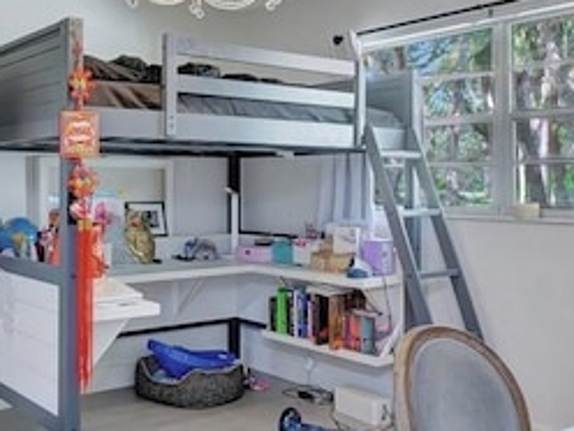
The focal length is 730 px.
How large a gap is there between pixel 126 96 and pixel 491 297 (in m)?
2.10

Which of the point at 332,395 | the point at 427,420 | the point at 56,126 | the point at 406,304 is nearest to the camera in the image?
the point at 427,420

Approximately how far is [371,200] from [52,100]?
6.91 ft

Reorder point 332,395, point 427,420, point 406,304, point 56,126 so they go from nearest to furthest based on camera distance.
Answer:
point 427,420 < point 56,126 < point 406,304 < point 332,395

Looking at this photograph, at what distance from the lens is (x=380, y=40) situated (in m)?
4.14

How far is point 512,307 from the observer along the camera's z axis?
3.68 metres

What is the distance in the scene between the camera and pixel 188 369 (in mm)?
4119

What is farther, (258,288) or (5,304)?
(258,288)

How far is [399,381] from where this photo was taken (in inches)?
57.2

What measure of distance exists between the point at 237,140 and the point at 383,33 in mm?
1550

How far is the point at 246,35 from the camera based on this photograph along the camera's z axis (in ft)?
16.0

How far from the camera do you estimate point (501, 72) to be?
3.74 metres

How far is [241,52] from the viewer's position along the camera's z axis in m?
2.90

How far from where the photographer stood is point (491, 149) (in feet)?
12.5

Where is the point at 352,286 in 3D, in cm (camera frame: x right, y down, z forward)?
(30, 35, 371)

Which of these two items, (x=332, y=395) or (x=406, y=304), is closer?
(x=406, y=304)

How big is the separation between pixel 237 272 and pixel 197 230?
577 mm

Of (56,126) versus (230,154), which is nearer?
(56,126)

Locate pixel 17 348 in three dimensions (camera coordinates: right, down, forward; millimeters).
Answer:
(-1080, 532, 2782)

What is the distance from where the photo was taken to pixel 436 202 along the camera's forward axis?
150 inches

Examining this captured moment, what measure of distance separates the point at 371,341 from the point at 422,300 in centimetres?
53

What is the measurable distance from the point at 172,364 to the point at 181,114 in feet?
6.24

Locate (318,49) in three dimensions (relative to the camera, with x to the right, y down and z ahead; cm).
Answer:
(16, -100, 445)
